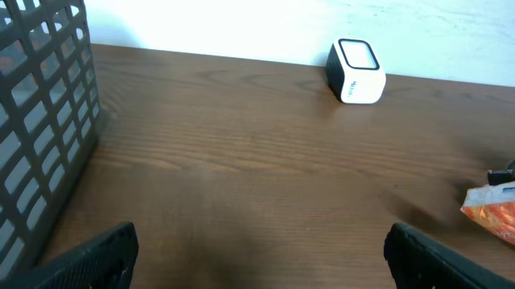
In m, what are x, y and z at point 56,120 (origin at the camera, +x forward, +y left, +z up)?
(0.225, 0.177, 0.021)

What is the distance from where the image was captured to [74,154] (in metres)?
0.27

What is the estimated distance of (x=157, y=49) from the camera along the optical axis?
0.55 metres

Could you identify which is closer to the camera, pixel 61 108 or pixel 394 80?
pixel 61 108

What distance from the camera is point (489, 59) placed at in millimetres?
623

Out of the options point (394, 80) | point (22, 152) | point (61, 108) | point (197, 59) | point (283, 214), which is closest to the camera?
point (22, 152)

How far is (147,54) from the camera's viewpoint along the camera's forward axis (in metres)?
0.52

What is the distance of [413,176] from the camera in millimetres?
382

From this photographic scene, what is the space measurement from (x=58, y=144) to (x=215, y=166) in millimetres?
165

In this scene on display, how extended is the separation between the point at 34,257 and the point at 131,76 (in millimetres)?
327

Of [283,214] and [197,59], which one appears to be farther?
[197,59]

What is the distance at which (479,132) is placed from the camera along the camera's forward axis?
497 mm

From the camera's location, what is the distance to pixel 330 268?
10.30 inches

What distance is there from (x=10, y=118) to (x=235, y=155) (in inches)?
9.13

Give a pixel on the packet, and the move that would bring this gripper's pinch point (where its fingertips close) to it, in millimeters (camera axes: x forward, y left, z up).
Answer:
[492, 210], offset (159, -231, -31)

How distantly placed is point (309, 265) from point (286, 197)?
0.08m

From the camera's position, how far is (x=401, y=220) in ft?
1.05

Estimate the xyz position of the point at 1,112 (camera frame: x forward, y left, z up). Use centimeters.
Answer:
(16.0, 15.9, 2.1)
